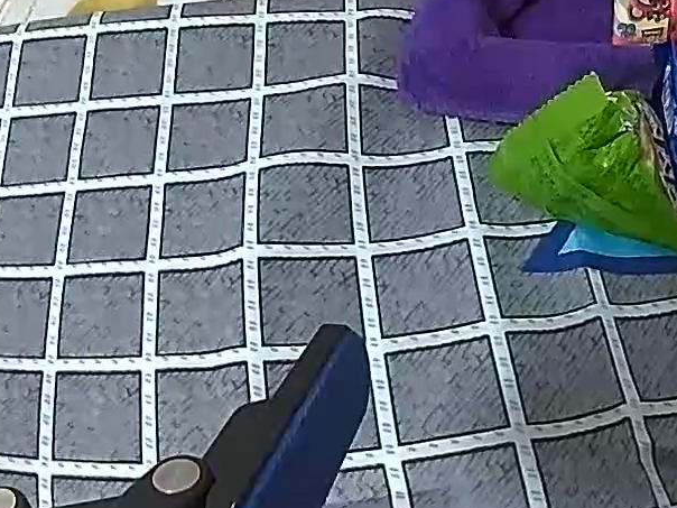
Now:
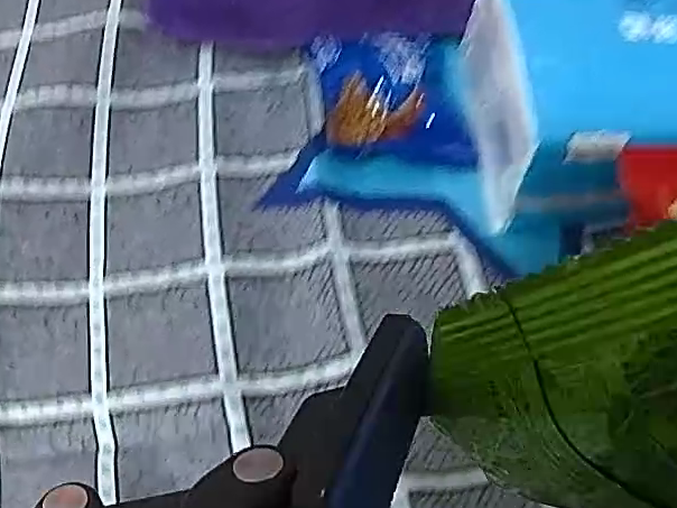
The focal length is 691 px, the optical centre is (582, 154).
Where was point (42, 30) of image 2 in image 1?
[275, 88]
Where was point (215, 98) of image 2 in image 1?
[470, 162]
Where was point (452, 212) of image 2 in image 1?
out of view
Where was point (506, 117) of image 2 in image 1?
out of view
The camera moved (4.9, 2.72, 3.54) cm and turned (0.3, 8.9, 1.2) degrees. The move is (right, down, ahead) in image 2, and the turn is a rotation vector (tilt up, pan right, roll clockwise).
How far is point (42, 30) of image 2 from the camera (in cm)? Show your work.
Match in image 1: (275, 88)
Lens distortion: too large to triangulate
Depth ≈ 21.6 cm
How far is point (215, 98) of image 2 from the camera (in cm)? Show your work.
Match in image 1: (470, 162)
Lens distortion: too large to triangulate
Depth ≈ 22.9 cm
